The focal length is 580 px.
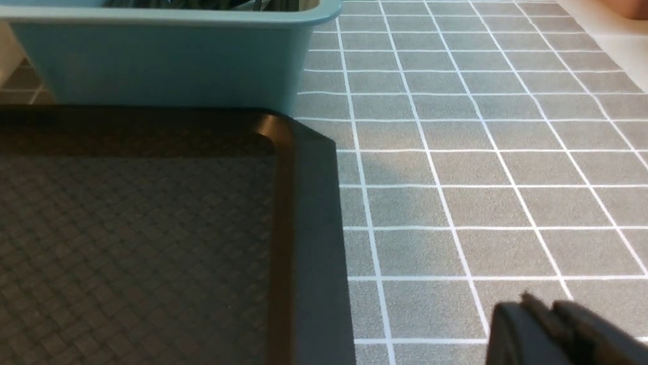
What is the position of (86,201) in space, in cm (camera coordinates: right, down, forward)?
(-13.9, 1.1, 34.1)

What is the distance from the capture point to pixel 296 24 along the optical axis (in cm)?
35.2

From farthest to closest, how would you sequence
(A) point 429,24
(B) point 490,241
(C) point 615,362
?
(A) point 429,24, (B) point 490,241, (C) point 615,362

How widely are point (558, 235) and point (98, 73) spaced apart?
31.0 cm

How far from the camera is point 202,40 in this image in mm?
371

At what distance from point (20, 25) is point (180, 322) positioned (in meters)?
0.218

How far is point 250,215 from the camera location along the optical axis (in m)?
0.333

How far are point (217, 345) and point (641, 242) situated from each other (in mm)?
237

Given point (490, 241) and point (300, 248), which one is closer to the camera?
point (300, 248)

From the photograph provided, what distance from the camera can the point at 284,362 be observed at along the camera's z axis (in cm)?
23.0

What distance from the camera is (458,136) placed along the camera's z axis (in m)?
0.406

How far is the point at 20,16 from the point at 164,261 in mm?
175

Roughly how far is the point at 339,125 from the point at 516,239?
0.150 meters

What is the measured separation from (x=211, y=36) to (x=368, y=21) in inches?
8.93

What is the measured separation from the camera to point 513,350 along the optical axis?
0.304 ft

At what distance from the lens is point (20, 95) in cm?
43.4

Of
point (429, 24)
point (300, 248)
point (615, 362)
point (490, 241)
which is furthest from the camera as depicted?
point (429, 24)

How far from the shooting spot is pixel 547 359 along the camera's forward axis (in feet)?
0.296

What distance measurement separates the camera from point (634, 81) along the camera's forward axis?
47.2 centimetres

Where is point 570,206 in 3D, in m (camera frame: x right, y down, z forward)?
(0.148, 0.014, 0.349)

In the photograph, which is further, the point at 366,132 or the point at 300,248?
the point at 366,132

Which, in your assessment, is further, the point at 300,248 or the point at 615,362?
the point at 300,248

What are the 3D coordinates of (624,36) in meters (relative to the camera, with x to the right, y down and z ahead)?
(0.276, -0.134, 0.539)
